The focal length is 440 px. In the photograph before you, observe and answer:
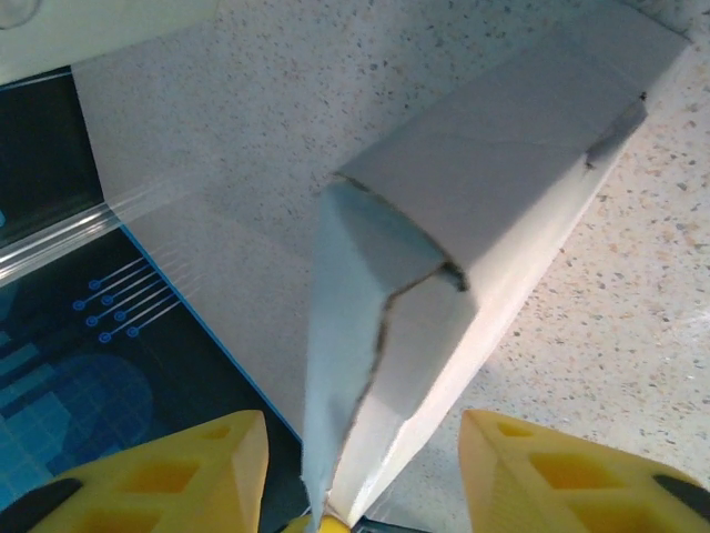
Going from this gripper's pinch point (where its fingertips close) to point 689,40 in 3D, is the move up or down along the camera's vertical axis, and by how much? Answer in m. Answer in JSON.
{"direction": "up", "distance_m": 0.104}

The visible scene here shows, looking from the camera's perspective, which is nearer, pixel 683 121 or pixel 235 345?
pixel 683 121

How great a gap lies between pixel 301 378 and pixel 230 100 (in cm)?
35.0

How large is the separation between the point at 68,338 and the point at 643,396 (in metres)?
0.799

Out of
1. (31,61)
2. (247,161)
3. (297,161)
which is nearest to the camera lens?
(31,61)

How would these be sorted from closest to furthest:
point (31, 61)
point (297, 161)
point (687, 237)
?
point (687, 237), point (31, 61), point (297, 161)

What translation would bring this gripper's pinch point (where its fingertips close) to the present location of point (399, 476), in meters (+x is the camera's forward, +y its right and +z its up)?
(0.404, 0.048, -0.202)

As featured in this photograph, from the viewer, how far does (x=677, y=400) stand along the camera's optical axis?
0.648 ft

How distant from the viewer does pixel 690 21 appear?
12.7cm

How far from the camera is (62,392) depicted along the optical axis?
680 millimetres

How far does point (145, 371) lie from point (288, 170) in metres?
0.580

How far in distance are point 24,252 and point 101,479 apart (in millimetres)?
832

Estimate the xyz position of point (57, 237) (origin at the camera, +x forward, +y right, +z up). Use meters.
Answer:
(0.741, -0.516, 0.058)

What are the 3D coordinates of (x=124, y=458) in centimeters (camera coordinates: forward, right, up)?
(7.0, -3.8, -3.0)

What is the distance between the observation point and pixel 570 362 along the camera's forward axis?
0.229 m

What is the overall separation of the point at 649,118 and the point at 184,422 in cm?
76.3

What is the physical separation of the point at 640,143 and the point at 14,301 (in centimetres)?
86.8

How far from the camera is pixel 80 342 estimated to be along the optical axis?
71.7 cm

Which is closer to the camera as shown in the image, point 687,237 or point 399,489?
point 687,237

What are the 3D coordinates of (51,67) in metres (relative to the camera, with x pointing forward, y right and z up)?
(0.223, -0.158, 0.106)

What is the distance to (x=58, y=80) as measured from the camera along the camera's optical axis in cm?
53.3

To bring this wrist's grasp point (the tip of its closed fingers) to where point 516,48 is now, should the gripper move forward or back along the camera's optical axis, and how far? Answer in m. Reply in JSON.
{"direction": "forward", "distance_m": 0.070}

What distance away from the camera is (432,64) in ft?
0.628

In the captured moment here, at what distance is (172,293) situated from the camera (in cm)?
80.8

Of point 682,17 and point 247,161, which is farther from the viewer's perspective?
point 247,161

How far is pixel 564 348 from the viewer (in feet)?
0.745

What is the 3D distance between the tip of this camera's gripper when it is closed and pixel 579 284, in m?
0.150
